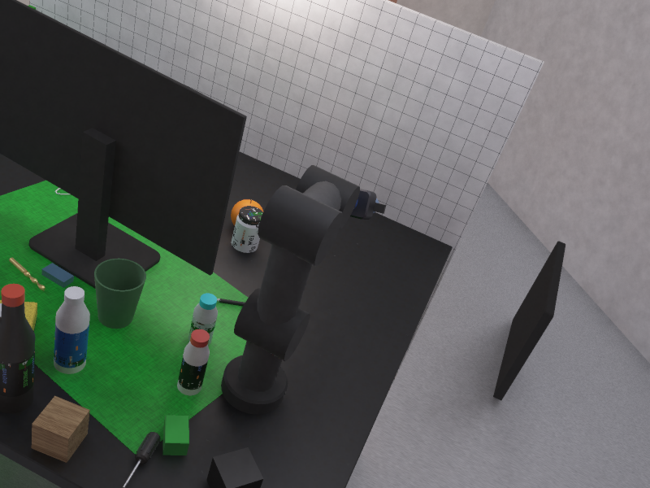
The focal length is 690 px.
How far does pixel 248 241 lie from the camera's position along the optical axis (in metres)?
1.521

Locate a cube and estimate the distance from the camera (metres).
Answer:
(60, 429), 1.012 metres

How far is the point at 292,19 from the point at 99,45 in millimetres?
608

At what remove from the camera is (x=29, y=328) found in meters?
1.014

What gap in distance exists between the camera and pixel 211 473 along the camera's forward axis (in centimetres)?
105.3

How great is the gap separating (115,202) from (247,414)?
0.476 meters

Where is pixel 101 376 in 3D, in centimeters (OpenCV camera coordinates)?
(-38.0, 22.5, 117.7)

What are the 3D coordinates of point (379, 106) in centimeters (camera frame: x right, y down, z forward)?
(13.2, -33.3, 168.4)

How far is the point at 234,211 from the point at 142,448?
0.650 meters

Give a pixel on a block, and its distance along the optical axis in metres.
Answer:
[58,275], 1.319 metres

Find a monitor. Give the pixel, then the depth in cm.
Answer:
[114, 146], 125.2 cm

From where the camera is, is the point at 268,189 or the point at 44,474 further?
the point at 268,189

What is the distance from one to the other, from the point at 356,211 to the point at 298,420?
16.56 inches

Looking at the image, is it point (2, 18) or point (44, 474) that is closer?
point (44, 474)

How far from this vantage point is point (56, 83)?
1257mm

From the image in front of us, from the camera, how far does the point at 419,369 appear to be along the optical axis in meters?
2.706

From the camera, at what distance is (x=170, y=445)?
1074 millimetres

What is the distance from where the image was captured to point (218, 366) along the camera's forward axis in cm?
126.2

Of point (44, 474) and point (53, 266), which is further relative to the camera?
point (53, 266)

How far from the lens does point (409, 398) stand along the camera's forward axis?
101.09 inches
